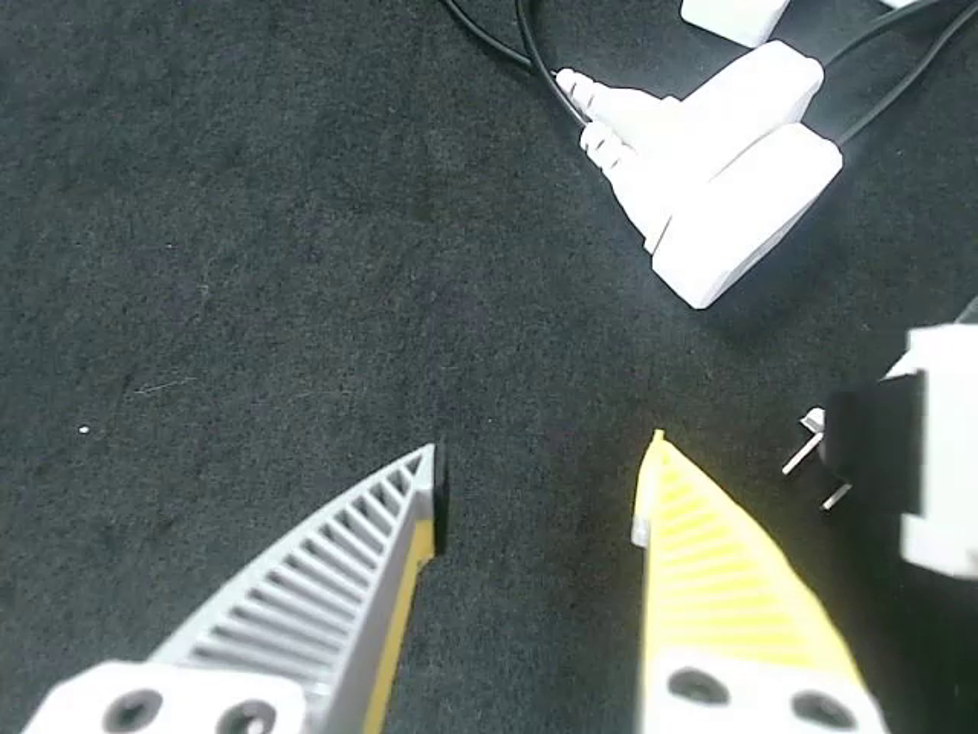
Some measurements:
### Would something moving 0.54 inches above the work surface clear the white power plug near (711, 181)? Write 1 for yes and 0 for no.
0

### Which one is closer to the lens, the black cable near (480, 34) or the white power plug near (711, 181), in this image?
the white power plug

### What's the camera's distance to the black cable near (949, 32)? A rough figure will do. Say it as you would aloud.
nine inches

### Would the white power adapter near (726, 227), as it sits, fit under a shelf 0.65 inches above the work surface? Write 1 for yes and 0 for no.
0

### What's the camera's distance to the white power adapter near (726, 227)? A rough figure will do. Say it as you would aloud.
seven inches

